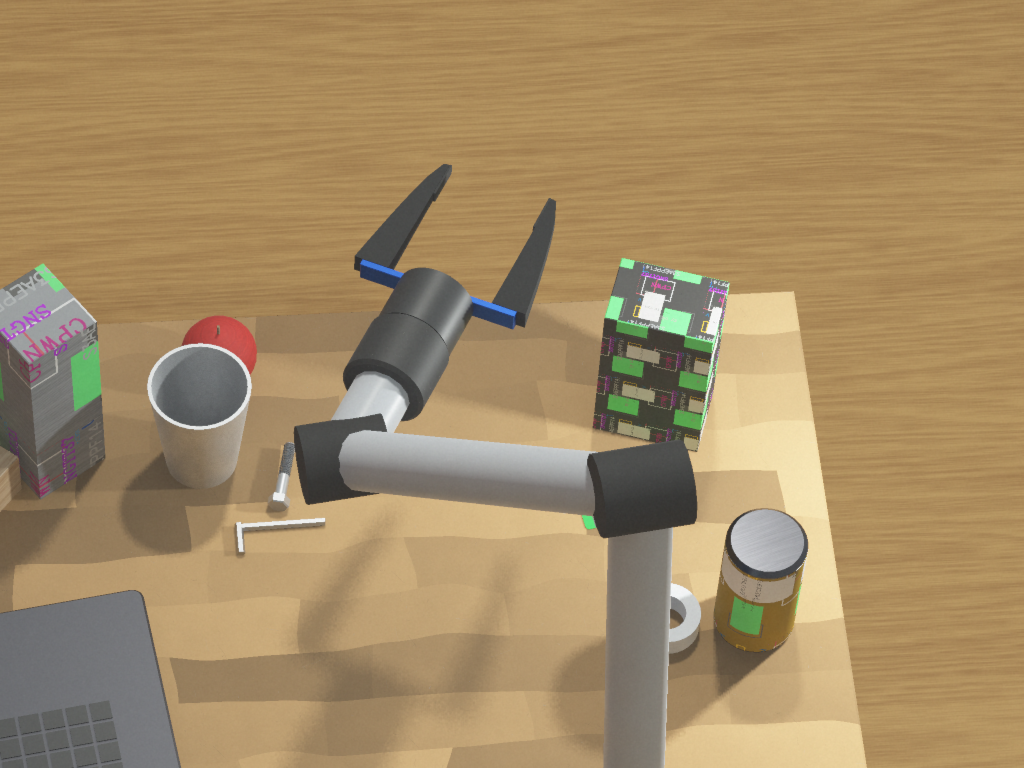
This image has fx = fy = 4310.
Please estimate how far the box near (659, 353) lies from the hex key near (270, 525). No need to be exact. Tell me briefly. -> 1ft
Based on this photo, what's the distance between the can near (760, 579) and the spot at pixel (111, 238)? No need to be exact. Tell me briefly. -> Looks like 5ft.
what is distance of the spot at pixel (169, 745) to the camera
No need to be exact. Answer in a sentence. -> The camera is 11ft from the spot at pixel (169, 745).
